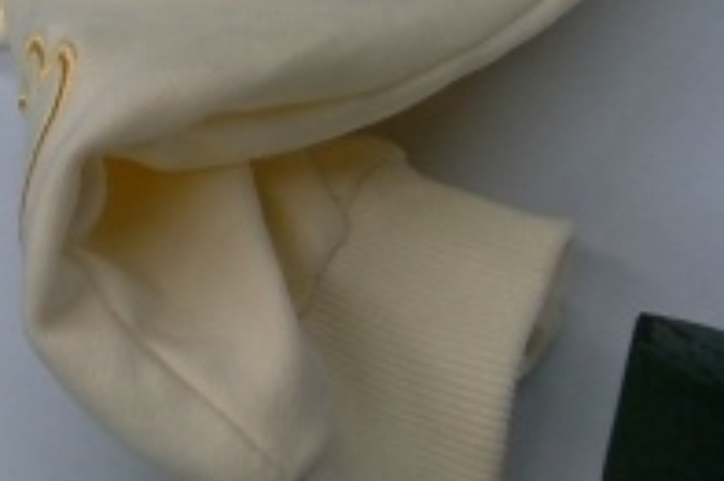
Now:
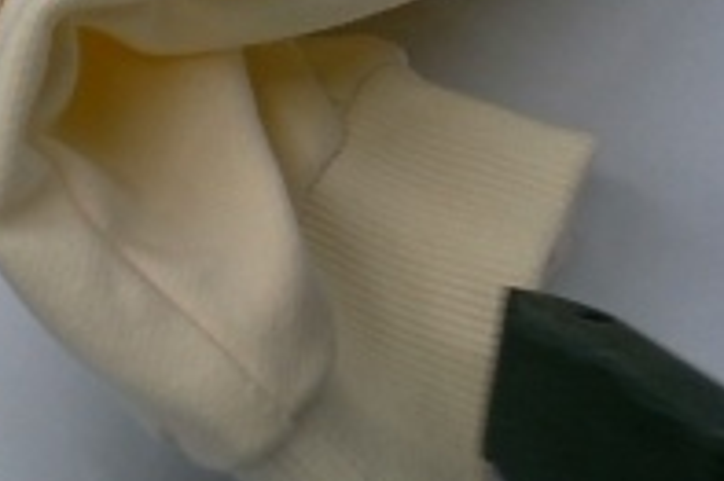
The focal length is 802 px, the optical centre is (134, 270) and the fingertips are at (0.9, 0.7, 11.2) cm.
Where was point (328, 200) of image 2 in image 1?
[335, 286]
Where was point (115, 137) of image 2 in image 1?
[140, 243]
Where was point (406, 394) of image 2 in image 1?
[406, 458]
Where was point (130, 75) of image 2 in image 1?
[152, 189]
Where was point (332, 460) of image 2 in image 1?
out of view
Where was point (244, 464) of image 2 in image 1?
out of view
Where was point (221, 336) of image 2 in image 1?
[231, 413]
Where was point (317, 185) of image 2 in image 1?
[324, 273]
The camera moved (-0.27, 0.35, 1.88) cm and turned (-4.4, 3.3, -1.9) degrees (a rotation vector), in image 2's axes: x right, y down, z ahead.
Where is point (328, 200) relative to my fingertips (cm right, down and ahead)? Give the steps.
Same point in image 1: (335, 286)
Lens distortion: small
Without the rotation = (335, 286) rotated by (4.4, -3.3, 1.9) degrees = (287, 230)
Parallax in x = 287 - 328 = -41 px
Pixels from centre = 287 - 134 = 153 px
Depth = (focal length · move right - pixels from centre · move ahead) / parallax = (802 · (-0.27) - 153 · 1.88) / (-41) = (-216.54 - 287.64) / (-41) = -504.18 / (-41) = 12.3 cm
Right of the camera = (x - centre x) · depth / focal length = (328 - 134) · 12.3 / 802 = 3.0 cm
Down from the camera = (y - centre y) · depth / focal length = (200 - 270) · 12.3 / 802 = -1.1 cm
From the fingertips = (right, down, depth) - fingertips = (3.0, -1.1, 12.3) - (0.9, 0.7, 11.2) = (2.1, -1.8, 1.1) cm
Would closing now pinch that exact spot? no
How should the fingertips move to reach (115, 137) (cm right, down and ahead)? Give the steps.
Same point in image 1: (140, 243)
Lens distortion: small
Without the rotation = (140, 243) rotated by (4.4, -3.3, 1.9) degrees = (96, 180)
Parallax in y = 180 - 137 = 43 px
Pixels from centre = 180 - 270 = -90 px
Depth = (focal length · move down - pixels from centre · move ahead) / parallax = (802 · 0.35 - (-90) · 1.88) / 43 = (280.7 - (-169.2)) / 43 = 449.9 / 43 = 10.5 cm
Right of the camera = (x - centre x) · depth / focal length = (115 - 134) · 10.5 / 802 = -0.2 cm
Down from the camera = (y - centre y) · depth / focal length = (137 - 270) · 10.5 / 802 = -1.7 cm
From the fingertips = (right, down, depth) - fingertips = (-0.2, -1.7, 10.5) - (0.9, 0.7, 11.2) = (-1.1, -2.4, -0.7) cm
Would closing now pinch that exact spot? no
